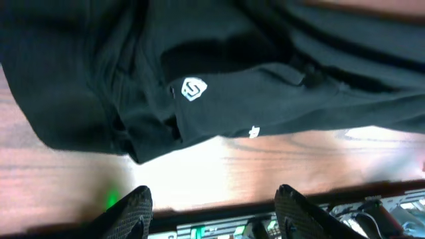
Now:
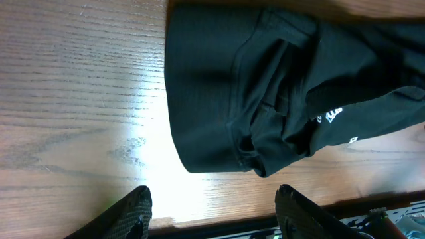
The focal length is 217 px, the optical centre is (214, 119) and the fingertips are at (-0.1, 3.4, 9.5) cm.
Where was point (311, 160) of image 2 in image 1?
[308, 146]
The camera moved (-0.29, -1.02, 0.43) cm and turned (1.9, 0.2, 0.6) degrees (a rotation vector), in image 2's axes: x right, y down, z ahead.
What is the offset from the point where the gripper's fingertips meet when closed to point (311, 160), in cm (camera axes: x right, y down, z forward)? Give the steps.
In image 1: (308, 146)
Lens distortion: small
Without the rotation = (308, 146) rotated by (-1.9, -0.2, -0.6) degrees = (308, 152)
Disparity in y = 152 - 160 = -8 px, too small to triangulate
Estimated depth: about 32.1 cm
Right of the camera: about 14.5 cm
Down from the camera: about 6.0 cm
From the fingertips = (right, down, depth) - fingertips = (14.5, 6.0, 32.1) - (-0.1, 3.4, 9.5) = (14.6, 2.6, 22.6) cm
Would the fingertips close on that exact spot? no
